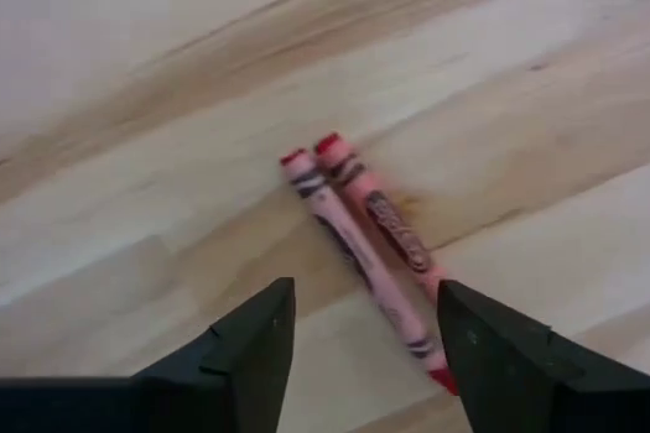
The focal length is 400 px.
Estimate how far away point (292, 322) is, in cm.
9.6
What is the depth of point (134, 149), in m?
0.116
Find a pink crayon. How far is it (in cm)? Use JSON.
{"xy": [307, 180], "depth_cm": 11.5}
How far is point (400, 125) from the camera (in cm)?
11.7
